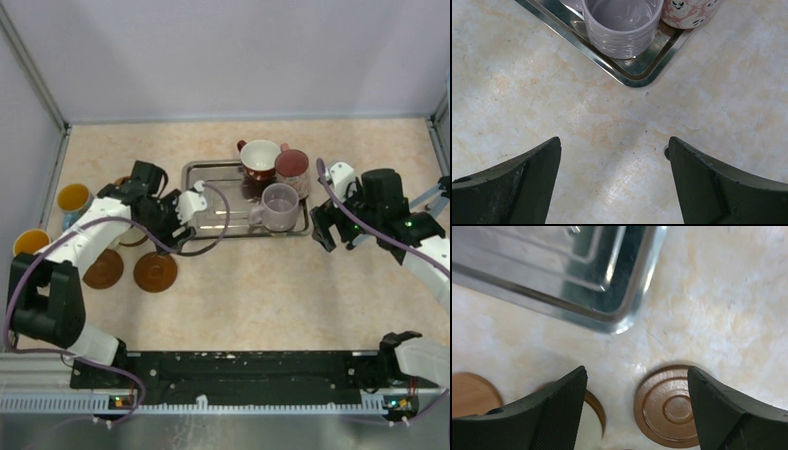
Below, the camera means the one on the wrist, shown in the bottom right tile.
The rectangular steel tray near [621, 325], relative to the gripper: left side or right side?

left

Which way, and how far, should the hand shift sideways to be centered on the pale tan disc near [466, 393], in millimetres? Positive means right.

-232

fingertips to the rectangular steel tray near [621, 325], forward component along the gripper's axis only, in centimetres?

8.7

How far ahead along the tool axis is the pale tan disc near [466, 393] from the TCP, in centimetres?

5.1

